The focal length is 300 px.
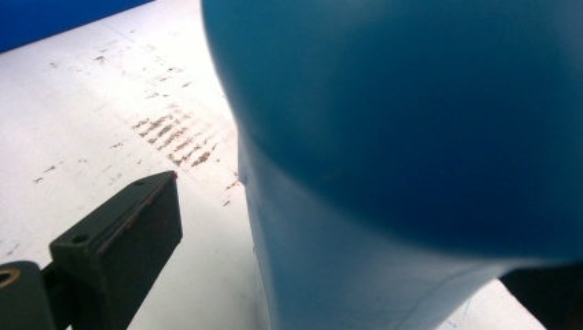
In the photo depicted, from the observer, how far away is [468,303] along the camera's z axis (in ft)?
0.540

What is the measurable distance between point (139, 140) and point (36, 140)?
7.7cm

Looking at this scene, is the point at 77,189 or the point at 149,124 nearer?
the point at 77,189

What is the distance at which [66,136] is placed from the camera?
0.230m

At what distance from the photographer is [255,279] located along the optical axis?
0.549 ft

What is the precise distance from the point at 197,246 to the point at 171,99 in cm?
14.6

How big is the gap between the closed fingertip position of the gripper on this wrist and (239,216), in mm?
95

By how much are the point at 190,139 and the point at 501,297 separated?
22.8 centimetres

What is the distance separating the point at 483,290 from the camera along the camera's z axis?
16.9 cm

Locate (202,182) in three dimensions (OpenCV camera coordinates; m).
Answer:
(-0.062, 0.012, 0.209)

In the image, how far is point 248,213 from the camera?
19.0 cm

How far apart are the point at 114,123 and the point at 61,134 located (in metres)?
0.039

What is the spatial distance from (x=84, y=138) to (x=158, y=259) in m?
0.199

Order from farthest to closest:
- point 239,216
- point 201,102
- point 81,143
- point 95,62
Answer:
point 95,62 → point 201,102 → point 81,143 → point 239,216

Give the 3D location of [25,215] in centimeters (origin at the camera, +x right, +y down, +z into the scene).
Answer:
(-16.7, 3.2, 18.7)

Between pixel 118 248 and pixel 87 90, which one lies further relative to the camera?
pixel 87 90

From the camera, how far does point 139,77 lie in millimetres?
282

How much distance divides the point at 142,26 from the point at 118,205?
347mm

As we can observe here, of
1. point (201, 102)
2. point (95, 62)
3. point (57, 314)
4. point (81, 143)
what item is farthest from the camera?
point (95, 62)

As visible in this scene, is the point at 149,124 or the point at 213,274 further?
the point at 149,124

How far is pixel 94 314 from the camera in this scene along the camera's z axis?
6.0cm

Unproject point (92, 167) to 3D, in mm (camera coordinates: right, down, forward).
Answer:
(-142, 2, 213)

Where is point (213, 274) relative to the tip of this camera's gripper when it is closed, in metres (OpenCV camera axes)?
(-0.052, 0.055, 0.056)

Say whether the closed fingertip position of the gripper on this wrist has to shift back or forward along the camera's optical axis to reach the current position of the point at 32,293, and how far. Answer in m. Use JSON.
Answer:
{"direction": "back", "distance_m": 0.060}

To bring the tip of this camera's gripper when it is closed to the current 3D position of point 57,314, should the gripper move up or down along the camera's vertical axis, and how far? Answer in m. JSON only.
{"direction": "down", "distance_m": 0.022}

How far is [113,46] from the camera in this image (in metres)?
0.316

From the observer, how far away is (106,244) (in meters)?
0.060
